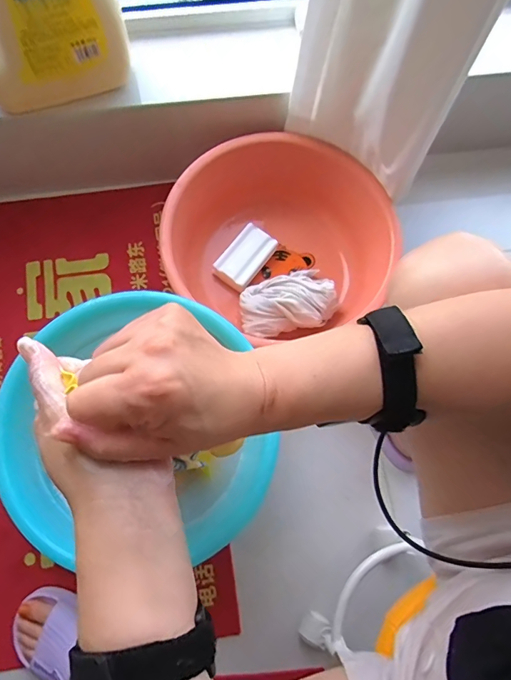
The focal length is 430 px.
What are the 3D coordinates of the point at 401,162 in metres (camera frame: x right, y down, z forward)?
(0.206, -0.252, 0.643)

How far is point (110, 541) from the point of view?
0.218 metres

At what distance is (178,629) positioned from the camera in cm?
21.4

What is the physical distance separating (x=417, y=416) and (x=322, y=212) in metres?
0.580

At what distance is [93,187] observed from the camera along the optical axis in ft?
2.880

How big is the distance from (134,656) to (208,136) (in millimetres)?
827

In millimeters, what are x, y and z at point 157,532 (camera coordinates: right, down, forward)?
(-54, 107, 232)

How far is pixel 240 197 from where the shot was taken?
78.9 centimetres

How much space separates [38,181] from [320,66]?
573mm

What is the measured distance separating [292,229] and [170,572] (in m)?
0.692

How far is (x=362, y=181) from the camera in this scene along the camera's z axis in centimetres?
74.1

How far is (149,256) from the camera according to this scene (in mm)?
784

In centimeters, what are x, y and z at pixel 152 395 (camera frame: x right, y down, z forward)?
(-5.2, 2.8, 21.1)

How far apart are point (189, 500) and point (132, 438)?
43.4cm

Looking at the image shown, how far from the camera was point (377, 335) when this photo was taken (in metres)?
0.275

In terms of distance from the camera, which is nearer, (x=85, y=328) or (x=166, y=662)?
(x=166, y=662)

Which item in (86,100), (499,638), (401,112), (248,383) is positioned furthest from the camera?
(86,100)

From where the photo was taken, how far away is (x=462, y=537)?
1.326ft

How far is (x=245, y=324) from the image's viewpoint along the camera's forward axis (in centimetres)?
72.5

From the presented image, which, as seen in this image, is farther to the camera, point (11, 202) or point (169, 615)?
point (11, 202)

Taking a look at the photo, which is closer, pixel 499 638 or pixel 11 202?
pixel 499 638

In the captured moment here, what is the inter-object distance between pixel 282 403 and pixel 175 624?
0.131 m

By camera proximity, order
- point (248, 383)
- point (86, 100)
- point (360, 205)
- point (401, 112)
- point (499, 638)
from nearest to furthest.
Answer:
point (248, 383) → point (499, 638) → point (401, 112) → point (86, 100) → point (360, 205)
